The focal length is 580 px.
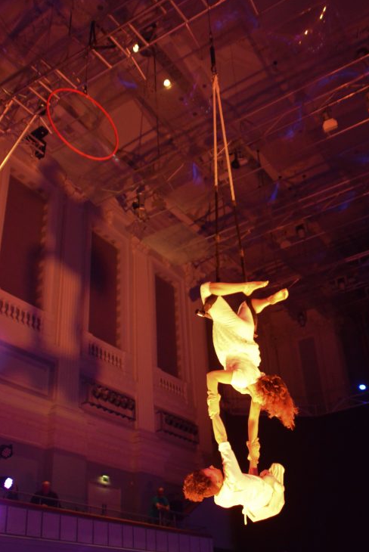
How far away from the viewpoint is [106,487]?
11573 millimetres

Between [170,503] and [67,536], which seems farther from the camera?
[170,503]

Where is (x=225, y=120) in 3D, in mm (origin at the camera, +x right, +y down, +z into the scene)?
(861, -3234, 12058)

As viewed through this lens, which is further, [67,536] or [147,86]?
[147,86]

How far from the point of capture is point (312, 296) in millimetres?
16724

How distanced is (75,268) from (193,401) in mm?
4673

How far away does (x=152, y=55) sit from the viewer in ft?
34.8

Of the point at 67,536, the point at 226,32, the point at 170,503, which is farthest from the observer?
the point at 170,503

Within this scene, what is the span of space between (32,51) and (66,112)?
1.50 meters

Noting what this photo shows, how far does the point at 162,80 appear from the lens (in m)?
11.3

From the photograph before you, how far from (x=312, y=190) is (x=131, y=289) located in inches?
198

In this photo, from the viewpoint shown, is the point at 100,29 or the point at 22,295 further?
the point at 22,295

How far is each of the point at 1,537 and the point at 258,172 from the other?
9.36 meters

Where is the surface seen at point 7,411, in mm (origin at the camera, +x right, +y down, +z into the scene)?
(-3087, 2366, 10074)

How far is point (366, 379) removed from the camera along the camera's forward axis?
53.2 ft

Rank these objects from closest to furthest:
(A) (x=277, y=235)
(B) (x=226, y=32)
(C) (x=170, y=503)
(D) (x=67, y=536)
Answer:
(D) (x=67, y=536) → (B) (x=226, y=32) → (C) (x=170, y=503) → (A) (x=277, y=235)

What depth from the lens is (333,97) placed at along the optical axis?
11.7 metres

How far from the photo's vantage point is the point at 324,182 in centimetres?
1391

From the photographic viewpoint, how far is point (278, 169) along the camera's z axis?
535 inches

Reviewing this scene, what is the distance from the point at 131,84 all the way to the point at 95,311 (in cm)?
490

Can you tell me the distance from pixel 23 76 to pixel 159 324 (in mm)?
6962

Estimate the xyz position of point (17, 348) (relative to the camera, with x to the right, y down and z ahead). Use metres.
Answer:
(-3.05, 1.32, 10.56)

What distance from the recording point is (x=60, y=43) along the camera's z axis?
10.1m
